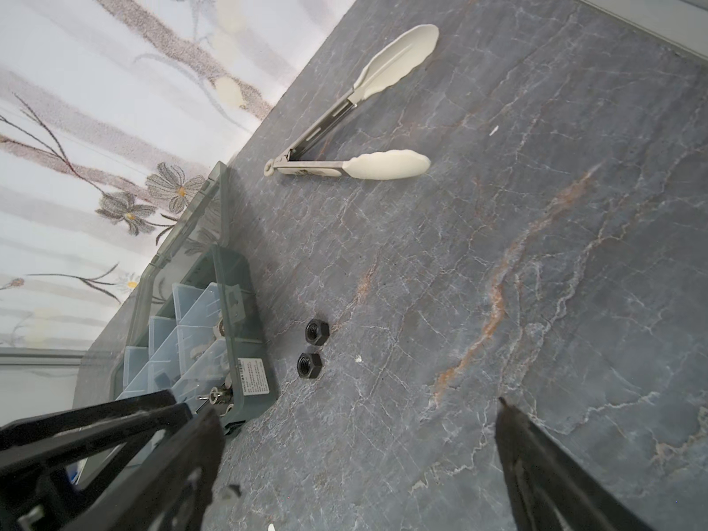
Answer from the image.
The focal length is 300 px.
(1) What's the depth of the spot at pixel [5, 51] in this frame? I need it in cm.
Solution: 36.5 centimetres
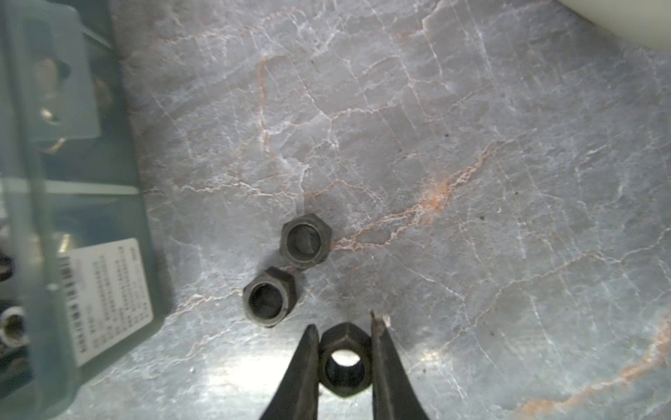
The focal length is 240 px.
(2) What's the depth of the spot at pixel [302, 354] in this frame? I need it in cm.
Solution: 7.4 centimetres
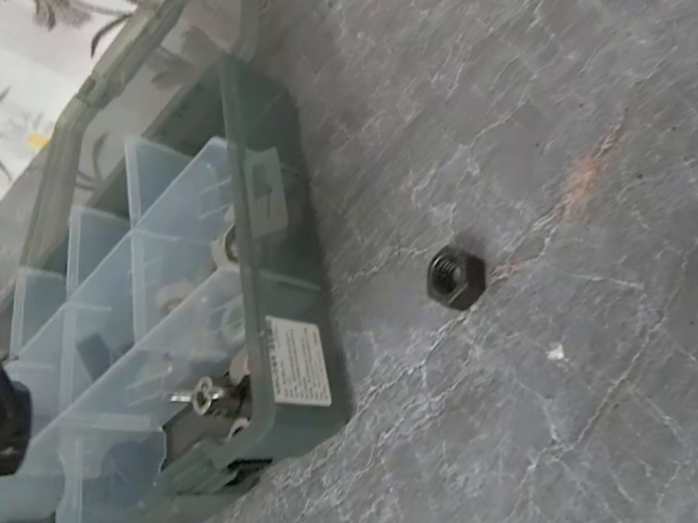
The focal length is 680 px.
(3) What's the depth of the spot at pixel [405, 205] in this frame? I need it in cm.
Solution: 30.0 centimetres
